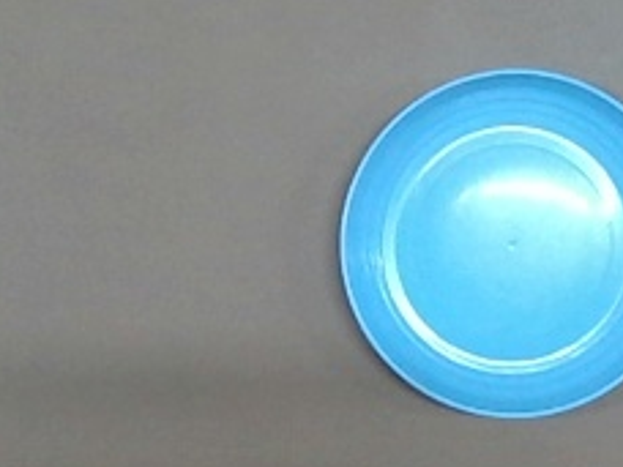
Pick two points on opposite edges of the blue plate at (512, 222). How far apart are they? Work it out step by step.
Actual size ≈ 19.5 cm
Opposite edges: (515, 72), (515, 416)
Apparent size = 416 − 72 = 344 px
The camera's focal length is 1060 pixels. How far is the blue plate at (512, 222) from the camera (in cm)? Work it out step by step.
Distance from the camera = focal length × actual size ÷ apparent size = 1060 × 19.5 ÷ 344 = 60.1 cm
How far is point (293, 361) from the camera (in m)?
0.63
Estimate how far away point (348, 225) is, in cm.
60.0
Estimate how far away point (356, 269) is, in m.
0.61
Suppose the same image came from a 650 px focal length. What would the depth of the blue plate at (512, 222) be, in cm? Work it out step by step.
Distance from the camera = focal length × actual size ÷ apparent size = 650 × 19.5 ÷ 344 = 36.8 cm
